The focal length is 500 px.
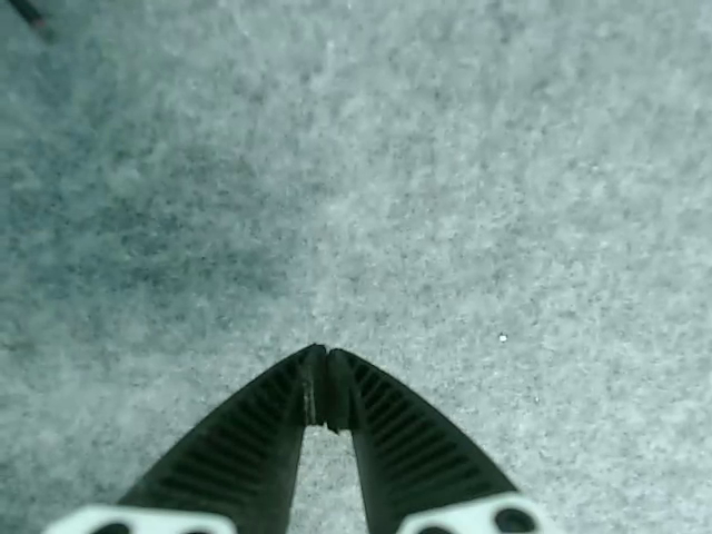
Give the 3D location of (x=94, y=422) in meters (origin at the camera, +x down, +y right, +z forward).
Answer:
(0.046, -0.082, 0.150)

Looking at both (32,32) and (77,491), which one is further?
(77,491)

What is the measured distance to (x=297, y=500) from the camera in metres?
0.16

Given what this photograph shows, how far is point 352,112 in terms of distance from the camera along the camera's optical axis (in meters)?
0.14

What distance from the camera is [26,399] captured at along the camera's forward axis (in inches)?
5.82

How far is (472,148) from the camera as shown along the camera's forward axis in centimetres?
14.1

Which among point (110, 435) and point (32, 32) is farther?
point (110, 435)

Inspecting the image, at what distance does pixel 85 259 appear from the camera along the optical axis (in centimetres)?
14.1

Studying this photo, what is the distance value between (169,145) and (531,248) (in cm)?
10.6

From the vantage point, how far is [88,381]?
148 mm

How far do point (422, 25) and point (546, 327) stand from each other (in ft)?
0.31

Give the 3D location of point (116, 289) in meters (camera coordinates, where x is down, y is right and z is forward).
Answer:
(0.006, -0.072, 0.143)

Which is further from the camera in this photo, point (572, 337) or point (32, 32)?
point (572, 337)

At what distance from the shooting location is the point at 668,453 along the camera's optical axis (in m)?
0.16

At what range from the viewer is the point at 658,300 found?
15.5 centimetres

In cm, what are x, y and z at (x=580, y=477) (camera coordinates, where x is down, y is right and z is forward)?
(6.8, 6.8, 16.3)

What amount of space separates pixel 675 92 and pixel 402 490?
132 mm

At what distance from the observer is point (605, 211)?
14.7 cm

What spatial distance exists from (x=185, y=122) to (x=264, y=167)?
0.02m

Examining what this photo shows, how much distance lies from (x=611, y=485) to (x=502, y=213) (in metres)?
0.10

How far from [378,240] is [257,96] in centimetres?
5.1
